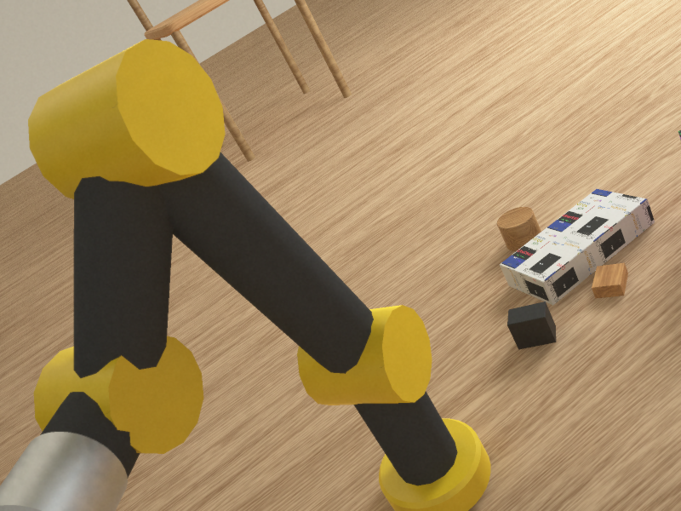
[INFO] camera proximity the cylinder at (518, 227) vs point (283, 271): Point (283, 271).
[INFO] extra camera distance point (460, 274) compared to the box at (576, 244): 14.4 cm.
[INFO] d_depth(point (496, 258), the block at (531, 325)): 21.0 cm.
